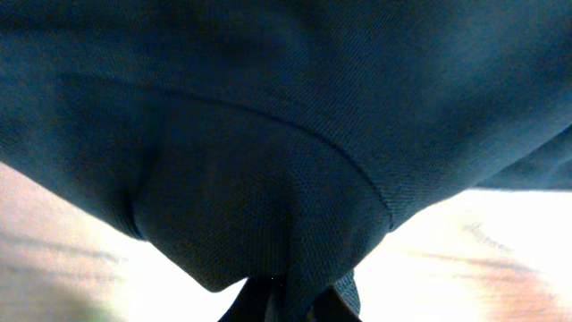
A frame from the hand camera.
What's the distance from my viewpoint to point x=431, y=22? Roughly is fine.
Roughly 12 cm
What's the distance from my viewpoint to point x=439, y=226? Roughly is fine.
Roughly 18 cm
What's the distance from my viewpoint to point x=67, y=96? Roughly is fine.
Roughly 11 cm
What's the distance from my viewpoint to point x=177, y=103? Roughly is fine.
Roughly 12 cm
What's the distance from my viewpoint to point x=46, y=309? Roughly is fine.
Roughly 15 cm
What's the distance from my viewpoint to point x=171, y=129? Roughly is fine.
Roughly 12 cm
